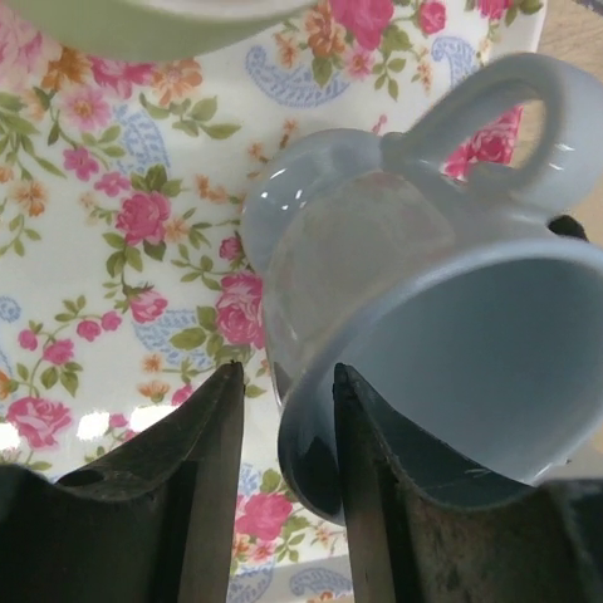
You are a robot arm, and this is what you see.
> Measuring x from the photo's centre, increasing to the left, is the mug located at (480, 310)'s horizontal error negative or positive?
negative
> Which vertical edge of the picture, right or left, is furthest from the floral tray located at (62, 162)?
right
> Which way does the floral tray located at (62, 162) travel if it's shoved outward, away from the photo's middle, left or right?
left
